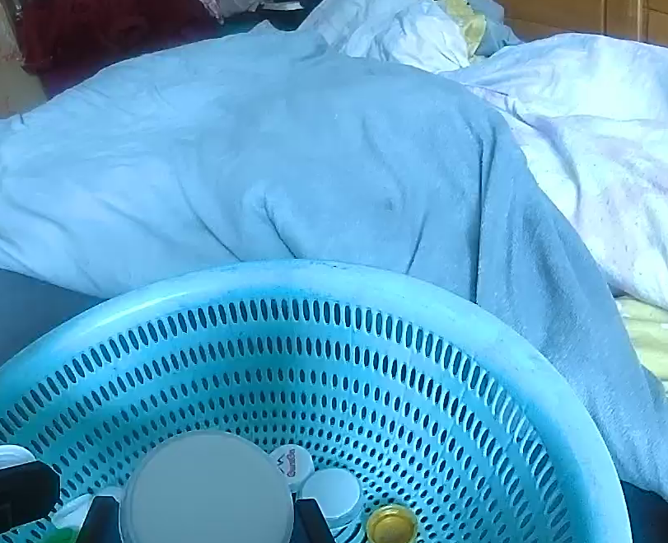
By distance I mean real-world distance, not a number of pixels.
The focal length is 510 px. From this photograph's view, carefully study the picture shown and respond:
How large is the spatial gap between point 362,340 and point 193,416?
0.417ft

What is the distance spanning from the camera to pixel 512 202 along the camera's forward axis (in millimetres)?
379

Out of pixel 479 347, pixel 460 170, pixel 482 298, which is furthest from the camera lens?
pixel 460 170

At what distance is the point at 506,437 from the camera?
234mm

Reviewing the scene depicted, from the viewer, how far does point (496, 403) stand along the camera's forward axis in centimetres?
24.1

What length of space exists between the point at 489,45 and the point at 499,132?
0.549m

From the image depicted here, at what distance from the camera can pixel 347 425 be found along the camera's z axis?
31.8 centimetres

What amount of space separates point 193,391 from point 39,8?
1728 millimetres

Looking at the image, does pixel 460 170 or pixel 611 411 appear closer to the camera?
pixel 611 411

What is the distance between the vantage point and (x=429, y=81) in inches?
22.99

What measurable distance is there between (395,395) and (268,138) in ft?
1.227

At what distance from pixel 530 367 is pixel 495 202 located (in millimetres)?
186

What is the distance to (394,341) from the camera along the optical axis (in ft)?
0.959

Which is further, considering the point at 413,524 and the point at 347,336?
the point at 347,336

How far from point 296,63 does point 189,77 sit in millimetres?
245

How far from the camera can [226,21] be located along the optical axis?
161.7cm

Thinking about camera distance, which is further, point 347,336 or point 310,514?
point 347,336

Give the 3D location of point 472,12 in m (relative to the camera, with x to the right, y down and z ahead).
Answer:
(0.301, -0.515, 0.892)

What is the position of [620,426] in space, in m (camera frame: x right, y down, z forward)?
(0.171, 0.075, 0.250)

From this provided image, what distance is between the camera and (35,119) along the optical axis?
38.49 inches

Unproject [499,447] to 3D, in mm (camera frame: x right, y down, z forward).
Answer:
(88, 83, 239)

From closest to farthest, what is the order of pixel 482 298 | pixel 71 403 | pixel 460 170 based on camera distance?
pixel 71 403
pixel 482 298
pixel 460 170

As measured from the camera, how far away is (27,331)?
49.1 centimetres
